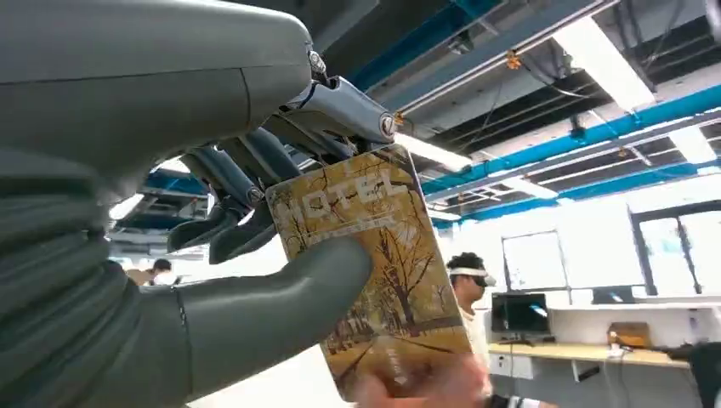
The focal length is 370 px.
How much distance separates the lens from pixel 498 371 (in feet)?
8.095

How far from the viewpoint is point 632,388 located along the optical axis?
2060 millimetres

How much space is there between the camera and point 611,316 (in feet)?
7.687
